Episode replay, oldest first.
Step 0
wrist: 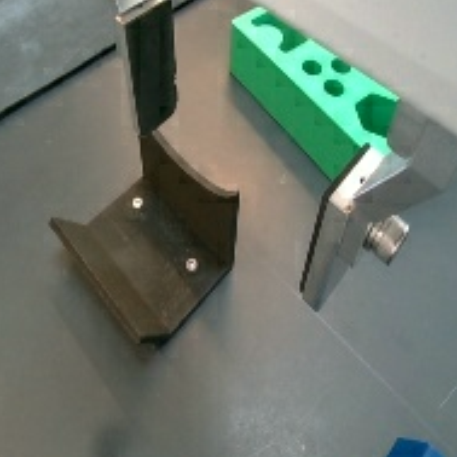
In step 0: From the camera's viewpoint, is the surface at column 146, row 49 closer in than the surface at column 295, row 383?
Yes.

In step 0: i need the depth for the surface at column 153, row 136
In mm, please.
332

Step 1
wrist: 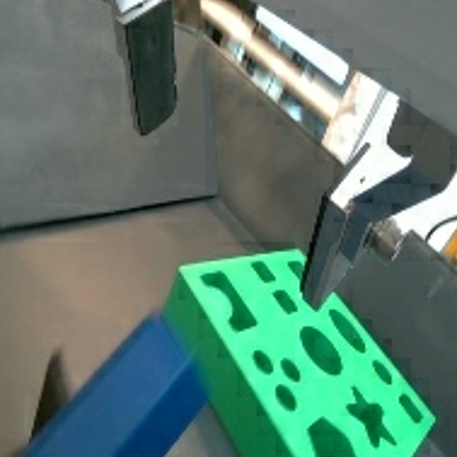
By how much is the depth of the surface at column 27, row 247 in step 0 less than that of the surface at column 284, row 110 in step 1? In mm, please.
269

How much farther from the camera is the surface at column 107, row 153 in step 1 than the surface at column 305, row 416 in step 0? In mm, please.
182

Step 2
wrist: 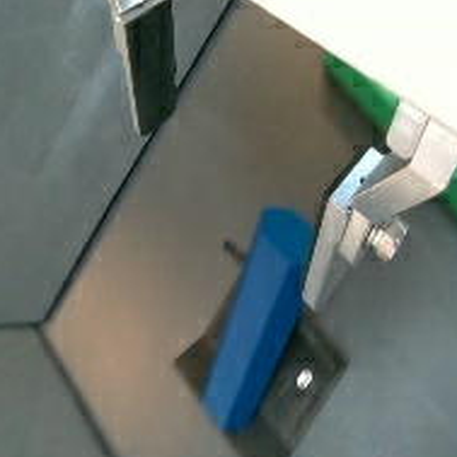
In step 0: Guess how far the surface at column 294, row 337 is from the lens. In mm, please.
314

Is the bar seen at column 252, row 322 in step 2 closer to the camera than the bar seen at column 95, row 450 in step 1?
No.

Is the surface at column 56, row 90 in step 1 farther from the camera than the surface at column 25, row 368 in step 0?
Yes.

